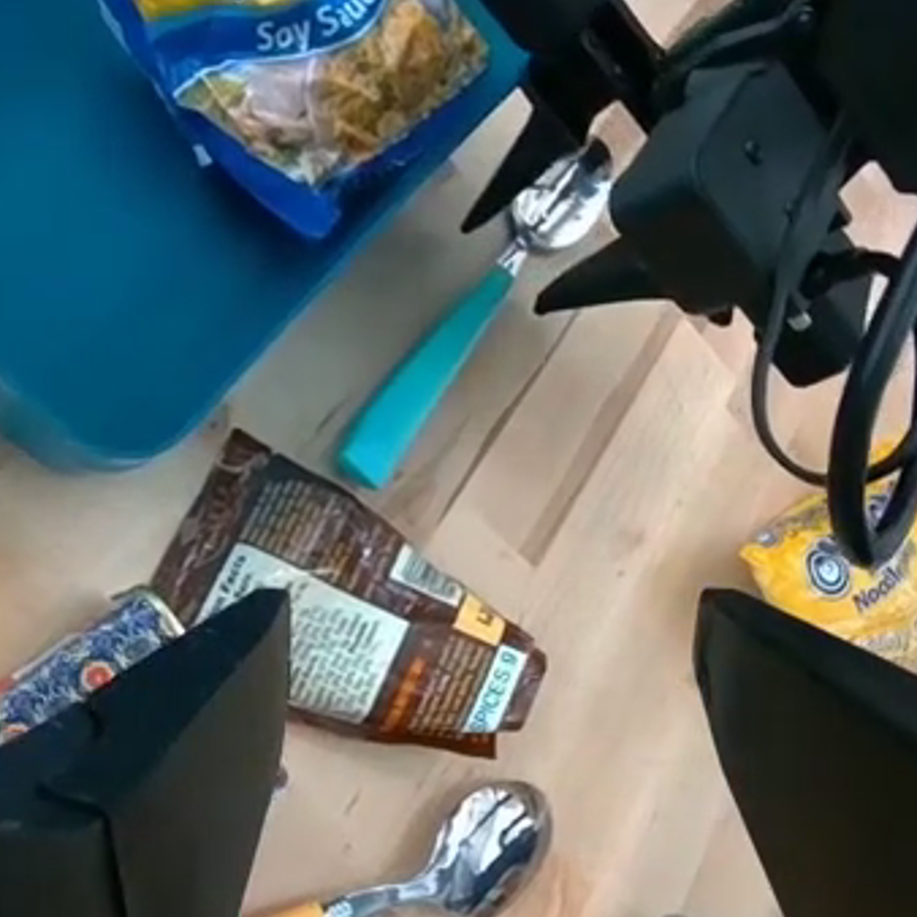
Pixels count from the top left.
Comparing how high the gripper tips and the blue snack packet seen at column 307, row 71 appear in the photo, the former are lower.
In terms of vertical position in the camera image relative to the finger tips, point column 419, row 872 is further down.
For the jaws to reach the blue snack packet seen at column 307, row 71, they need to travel 1.9 inches left, 3.1 inches up and 8.4 inches forward.
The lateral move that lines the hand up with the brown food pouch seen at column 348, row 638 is 1.3 inches left.
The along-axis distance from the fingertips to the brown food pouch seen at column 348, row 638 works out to 5.7 inches.
